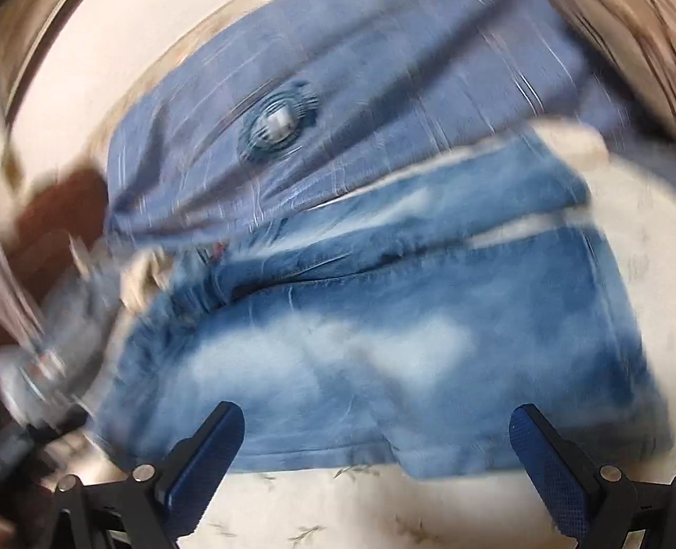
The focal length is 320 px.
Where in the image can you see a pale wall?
(123, 15)

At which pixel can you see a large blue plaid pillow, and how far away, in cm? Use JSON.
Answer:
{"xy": [369, 83], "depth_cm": 41.4}

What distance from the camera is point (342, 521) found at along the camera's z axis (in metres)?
0.144

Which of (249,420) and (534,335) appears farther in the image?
(249,420)

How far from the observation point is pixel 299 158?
48.8cm

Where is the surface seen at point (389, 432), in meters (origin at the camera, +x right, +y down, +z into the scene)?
(0.029, 0.092, 0.169)

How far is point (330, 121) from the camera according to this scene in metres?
0.454

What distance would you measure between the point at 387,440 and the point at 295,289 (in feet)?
0.605

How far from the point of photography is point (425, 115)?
0.401m

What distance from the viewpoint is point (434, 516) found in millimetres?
123

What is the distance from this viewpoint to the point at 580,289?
0.161 meters

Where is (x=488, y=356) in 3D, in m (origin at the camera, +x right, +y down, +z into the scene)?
(0.089, 0.047, 0.170)

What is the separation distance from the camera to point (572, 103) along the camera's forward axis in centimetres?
31.3

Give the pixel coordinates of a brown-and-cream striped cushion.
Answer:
(672, 41)

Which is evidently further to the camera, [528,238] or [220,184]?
[220,184]

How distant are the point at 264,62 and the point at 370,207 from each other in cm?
34.9

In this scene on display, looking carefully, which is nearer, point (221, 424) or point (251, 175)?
point (221, 424)

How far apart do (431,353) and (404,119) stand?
1.158 ft

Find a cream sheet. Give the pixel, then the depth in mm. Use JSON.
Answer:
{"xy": [473, 532], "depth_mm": 108}

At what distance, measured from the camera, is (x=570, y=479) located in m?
0.054

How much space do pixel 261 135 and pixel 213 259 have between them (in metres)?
0.222
